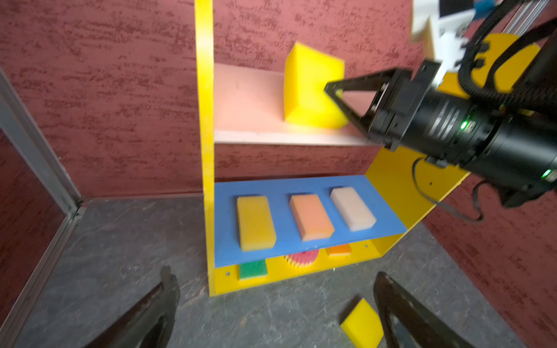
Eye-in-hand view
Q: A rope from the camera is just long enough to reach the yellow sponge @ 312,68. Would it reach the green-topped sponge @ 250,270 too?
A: No.
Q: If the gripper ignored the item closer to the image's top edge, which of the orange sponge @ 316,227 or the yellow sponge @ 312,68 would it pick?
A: The orange sponge.
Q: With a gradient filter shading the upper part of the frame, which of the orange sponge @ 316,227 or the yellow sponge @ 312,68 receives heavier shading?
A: The yellow sponge.
